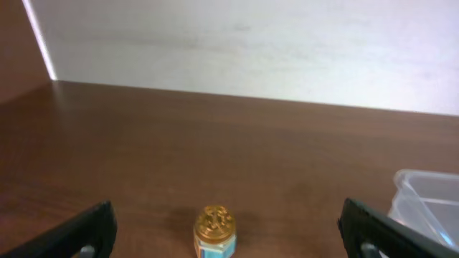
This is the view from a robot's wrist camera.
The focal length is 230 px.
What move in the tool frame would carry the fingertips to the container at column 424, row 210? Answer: right by 17.2 cm, down by 8.1 cm, forward by 8.1 cm
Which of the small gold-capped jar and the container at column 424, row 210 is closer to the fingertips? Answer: small gold-capped jar
